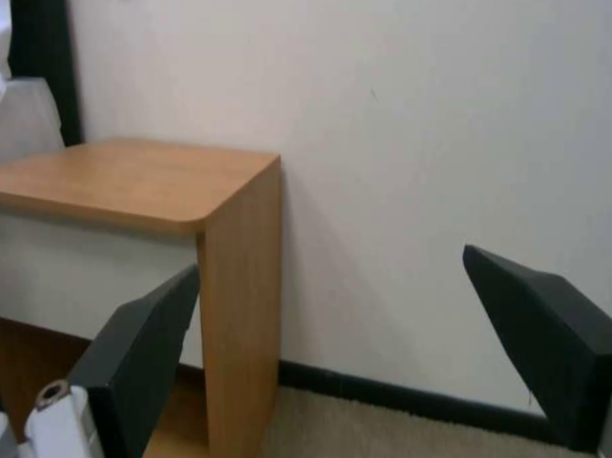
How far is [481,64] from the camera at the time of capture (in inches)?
22.26

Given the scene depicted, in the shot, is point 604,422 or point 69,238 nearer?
point 604,422

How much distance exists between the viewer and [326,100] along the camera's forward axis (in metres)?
0.639

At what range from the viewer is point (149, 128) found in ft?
2.417

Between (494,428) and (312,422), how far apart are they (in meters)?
0.418

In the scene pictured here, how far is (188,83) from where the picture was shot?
2.267ft

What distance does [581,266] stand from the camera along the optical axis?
2.015 feet

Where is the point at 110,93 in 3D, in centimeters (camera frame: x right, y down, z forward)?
(-44.2, -23.0, 73.4)

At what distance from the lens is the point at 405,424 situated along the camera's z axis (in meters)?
0.755

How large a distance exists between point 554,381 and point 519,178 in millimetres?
620

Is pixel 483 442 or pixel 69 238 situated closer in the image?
pixel 69 238

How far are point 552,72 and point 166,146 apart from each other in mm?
730

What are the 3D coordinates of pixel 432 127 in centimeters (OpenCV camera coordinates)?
(23.6, -14.2, 61.0)

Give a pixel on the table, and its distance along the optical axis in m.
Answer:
[140,177], 0.501 m

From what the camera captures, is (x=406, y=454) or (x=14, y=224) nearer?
(x=14, y=224)

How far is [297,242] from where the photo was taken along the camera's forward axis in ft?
2.399

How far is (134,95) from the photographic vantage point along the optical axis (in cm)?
72.4

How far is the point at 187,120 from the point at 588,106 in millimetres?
755
